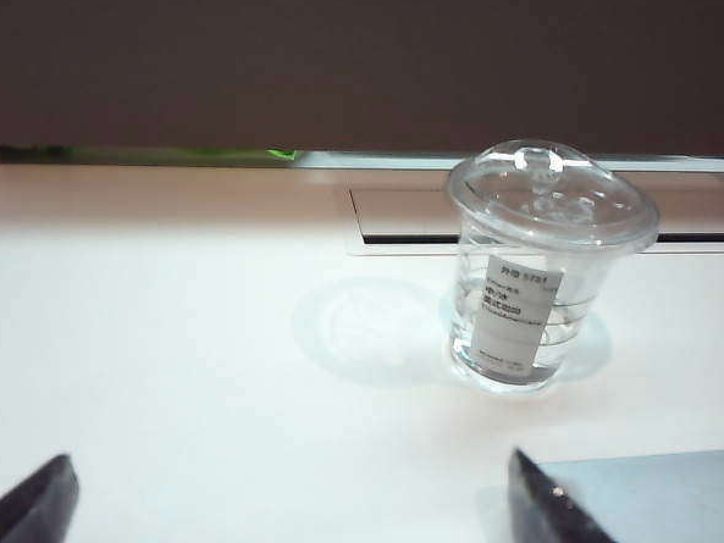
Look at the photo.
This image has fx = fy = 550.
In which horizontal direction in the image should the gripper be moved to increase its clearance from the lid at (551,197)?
left
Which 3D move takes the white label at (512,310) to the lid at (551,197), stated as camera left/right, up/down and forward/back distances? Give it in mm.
15 right, 52 up and 7 back
